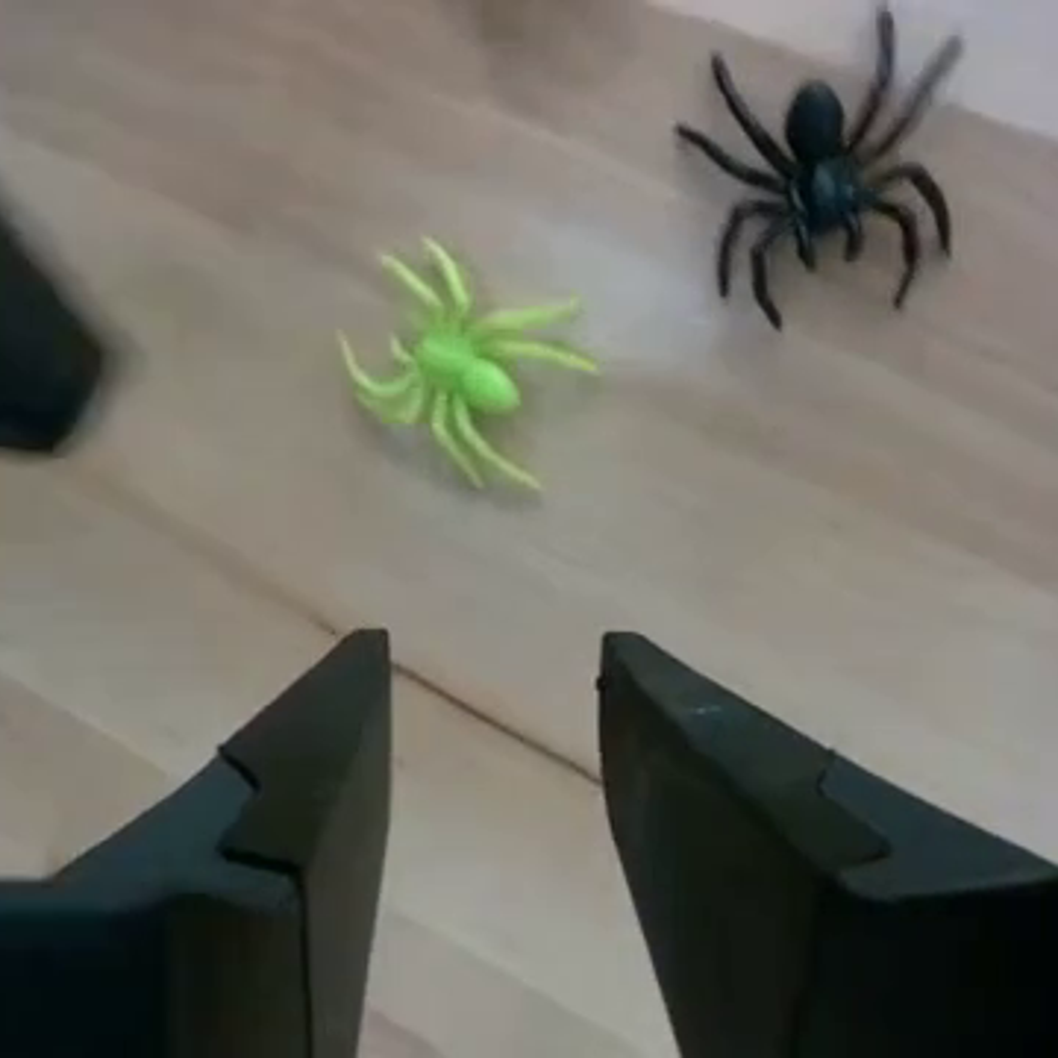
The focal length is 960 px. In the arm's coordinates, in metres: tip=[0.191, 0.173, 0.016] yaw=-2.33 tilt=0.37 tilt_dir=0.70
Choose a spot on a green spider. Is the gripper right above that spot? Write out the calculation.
Green spider: at (459, 365)
Going straight down, the gripper lands at: (563, 608)
Error right in the picture ≈ -0.015 m
Error up in the picture ≈ 0.032 m
Picture right, in the arm's axes = (cos(yaw), sin(yaw)) = (cos(-2.33), sin(-2.33)) = (-0.688, -0.725)
Picture up, in the arm's axes = (-sin(yaw), cos(yaw)) = (0.725, -0.688)
Move = error right · picture right + error up · picture up = -0.015 · (-0.688, -0.725) + 0.032 · (0.725, -0.688) = (0.034, -0.011) m
New position = tip + move = (0.191, 0.173) + (0.034, -0.011) = (0.225, 0.162) m
Distance to move = √(0.034² + (-0.011)²) = 0.036 m
Lined up (within 0.02 m)? 0.036 ≥ 0.02, so no
